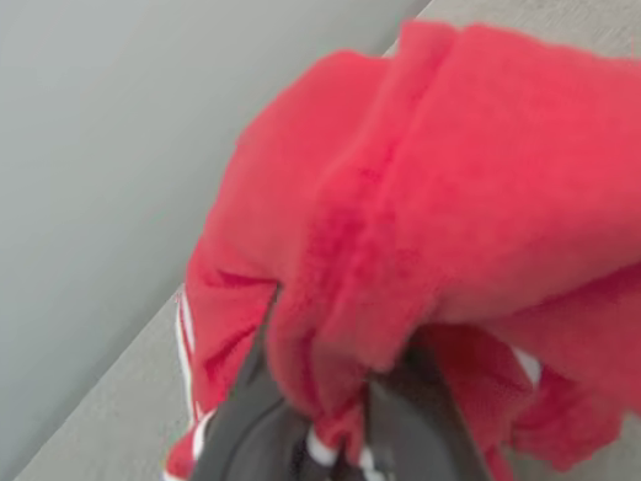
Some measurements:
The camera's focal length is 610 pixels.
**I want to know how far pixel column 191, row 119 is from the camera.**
About 21.2 inches

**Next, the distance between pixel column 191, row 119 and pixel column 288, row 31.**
About 4.8 inches

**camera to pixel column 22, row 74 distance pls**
About 16.9 inches

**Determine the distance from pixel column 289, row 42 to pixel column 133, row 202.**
About 8.2 inches

